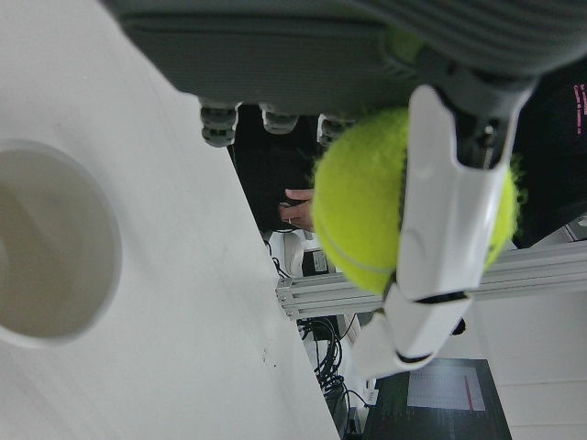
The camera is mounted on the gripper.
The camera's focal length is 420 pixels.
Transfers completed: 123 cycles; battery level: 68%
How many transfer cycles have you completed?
I have completed 123 cycles.
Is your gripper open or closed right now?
Closed around an object.
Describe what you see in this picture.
A robotic hand with white finger segments holds a fuzzy yellow-green tennis ball by a white table with a white cup on it, with cables, a metal rail and a dark screen in the background.
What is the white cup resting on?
The cup is on the white table.
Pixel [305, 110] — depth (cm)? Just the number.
10.2
